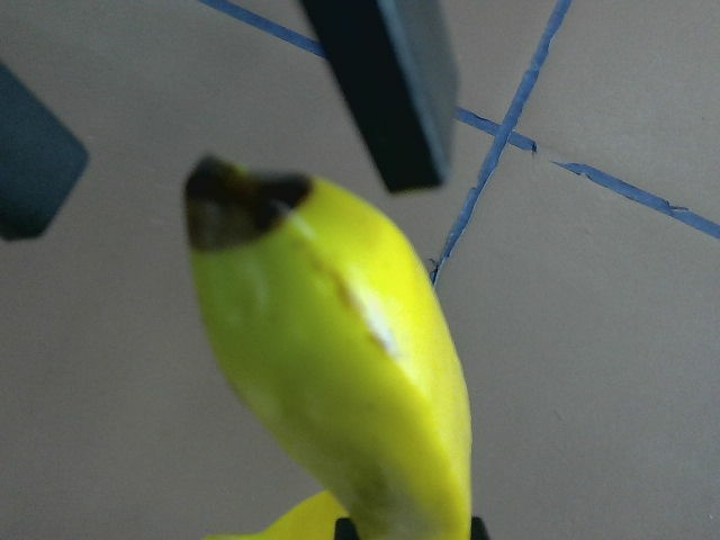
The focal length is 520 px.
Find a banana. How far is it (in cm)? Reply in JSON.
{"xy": [326, 325], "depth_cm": 9.9}
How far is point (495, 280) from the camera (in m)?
0.346
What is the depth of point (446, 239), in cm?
35.2
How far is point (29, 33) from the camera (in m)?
0.382
